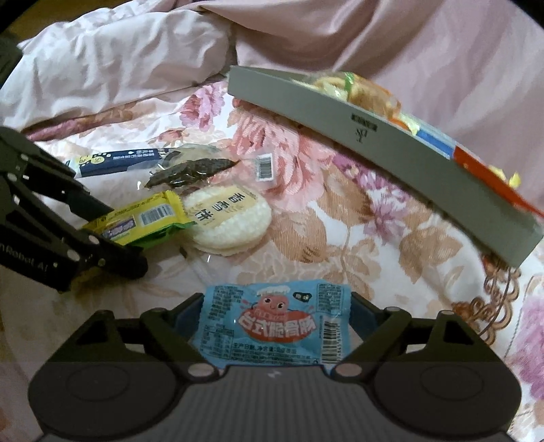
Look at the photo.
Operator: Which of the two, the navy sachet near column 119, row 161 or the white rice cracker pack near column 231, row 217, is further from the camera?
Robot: The navy sachet is the more distant one.
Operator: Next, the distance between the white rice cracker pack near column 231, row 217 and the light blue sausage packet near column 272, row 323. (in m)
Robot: They're about 0.085 metres apart.
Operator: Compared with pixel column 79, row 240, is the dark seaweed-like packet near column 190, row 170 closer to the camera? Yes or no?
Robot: No
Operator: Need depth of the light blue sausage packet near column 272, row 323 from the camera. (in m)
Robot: It's about 0.122 metres away.
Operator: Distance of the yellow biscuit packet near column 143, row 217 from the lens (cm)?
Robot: It's 15.2 centimetres away.
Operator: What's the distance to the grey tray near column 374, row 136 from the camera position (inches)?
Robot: Maybe 6.5 inches.
